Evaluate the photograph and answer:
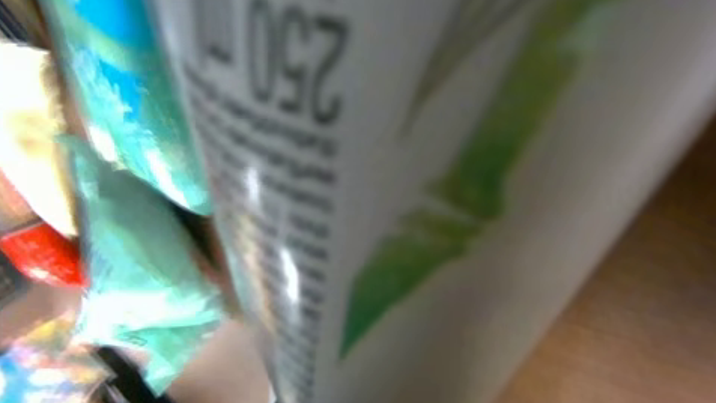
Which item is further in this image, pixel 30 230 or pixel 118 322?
pixel 30 230

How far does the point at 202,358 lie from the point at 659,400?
26.6 centimetres

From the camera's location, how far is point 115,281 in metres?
0.177

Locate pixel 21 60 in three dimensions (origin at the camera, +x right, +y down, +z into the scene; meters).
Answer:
(-0.140, -0.059, 0.202)

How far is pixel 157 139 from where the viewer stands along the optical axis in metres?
0.110

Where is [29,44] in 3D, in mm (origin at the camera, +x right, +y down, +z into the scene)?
(-134, -64, 197)

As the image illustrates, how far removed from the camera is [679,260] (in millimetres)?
71

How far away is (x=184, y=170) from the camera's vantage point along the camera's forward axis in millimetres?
113

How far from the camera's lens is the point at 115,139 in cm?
12.3

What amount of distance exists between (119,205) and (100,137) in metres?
0.050

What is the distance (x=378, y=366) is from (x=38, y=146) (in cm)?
28.2

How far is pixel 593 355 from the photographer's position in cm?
9.0

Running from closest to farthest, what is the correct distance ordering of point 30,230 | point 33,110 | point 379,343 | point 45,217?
point 379,343, point 33,110, point 45,217, point 30,230

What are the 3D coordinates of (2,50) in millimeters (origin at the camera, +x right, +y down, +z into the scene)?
(-145, -62, 197)

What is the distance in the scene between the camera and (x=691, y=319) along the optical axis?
74 mm

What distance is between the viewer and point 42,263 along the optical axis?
0.411 meters

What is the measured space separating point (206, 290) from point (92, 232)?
0.156ft

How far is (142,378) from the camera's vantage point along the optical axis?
52.8 centimetres

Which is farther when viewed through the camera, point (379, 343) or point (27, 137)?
point (27, 137)

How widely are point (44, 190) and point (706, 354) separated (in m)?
0.351

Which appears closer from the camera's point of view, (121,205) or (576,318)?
(576,318)

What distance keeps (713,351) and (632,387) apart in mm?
18

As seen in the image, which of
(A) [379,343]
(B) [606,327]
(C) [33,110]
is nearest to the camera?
(A) [379,343]
